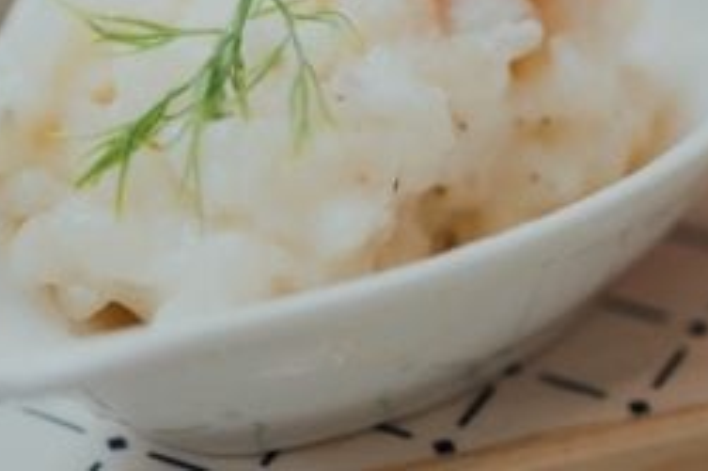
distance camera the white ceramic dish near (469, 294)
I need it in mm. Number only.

366

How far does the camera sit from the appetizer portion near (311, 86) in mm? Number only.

370

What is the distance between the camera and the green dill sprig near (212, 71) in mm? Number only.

372

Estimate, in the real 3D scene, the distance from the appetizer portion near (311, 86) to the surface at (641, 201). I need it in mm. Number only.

34

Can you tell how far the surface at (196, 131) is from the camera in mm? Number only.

369

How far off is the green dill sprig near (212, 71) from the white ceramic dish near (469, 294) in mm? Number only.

33

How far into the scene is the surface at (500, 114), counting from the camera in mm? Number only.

378

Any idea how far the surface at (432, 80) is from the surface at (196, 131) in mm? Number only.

25

